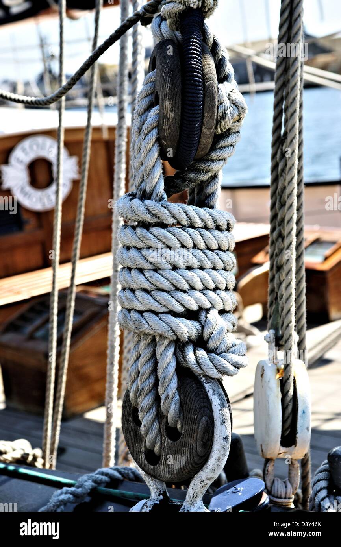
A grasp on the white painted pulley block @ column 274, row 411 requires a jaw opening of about 0.1 m.
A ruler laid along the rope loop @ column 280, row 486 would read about 0.1 m.
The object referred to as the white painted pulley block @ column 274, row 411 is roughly 0.2 m long.
